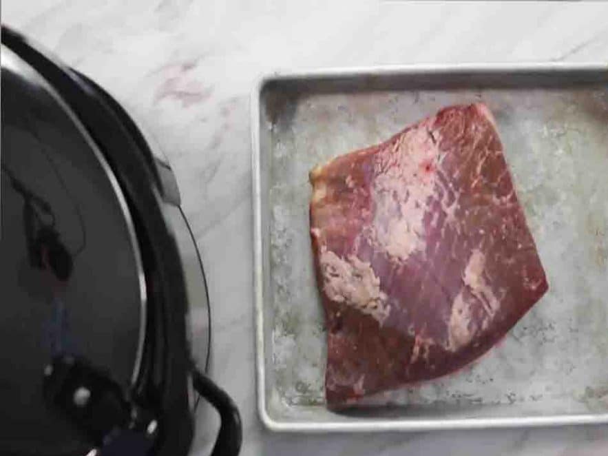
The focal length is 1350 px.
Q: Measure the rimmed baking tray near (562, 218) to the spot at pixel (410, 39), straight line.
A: Roughly 177 millimeters
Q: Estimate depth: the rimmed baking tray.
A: Roughly 1017 millimeters
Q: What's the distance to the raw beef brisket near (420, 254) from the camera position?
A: Roughly 961 millimeters
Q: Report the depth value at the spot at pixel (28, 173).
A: Roughly 854 millimeters
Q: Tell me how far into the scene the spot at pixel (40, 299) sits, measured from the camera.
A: Roughly 864 millimeters
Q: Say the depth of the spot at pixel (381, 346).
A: Roughly 974 millimeters
